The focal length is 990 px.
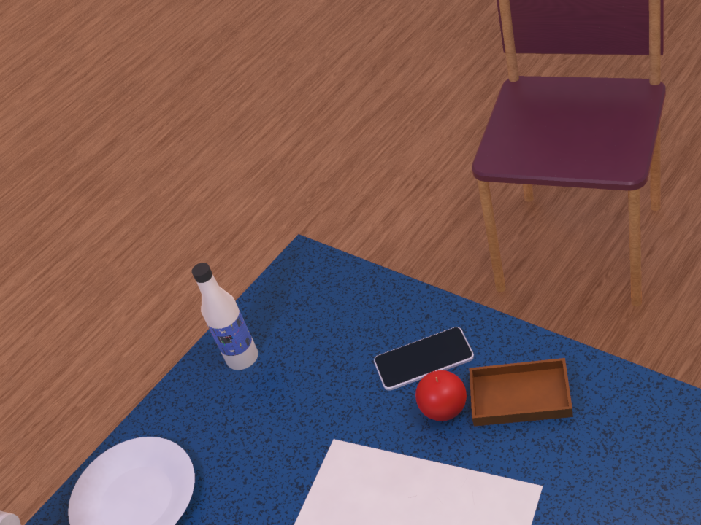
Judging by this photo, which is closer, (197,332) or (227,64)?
(197,332)

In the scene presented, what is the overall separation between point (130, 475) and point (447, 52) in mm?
2494

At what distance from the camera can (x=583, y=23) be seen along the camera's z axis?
2.552m

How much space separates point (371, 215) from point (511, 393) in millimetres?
1653

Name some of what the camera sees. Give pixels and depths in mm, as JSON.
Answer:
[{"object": "phone", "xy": [423, 358], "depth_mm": 1664}, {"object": "bottle", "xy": [225, 321], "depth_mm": 1658}]

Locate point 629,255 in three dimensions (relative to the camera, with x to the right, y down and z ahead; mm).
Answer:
(799, -20, 2824)

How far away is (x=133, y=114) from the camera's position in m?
3.902

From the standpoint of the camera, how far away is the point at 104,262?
3311mm

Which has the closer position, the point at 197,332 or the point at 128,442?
the point at 128,442

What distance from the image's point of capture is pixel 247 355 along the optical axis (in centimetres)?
173.0

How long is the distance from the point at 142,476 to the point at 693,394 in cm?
89.0

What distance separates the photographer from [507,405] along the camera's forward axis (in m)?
1.568

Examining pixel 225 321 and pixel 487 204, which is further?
pixel 487 204

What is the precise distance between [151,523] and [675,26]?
2760 millimetres

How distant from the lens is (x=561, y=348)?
1625 mm

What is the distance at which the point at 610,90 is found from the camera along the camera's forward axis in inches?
103.45

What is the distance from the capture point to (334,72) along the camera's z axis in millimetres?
3793

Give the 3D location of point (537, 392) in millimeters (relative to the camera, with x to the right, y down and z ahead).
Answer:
(298, 208, 1572)
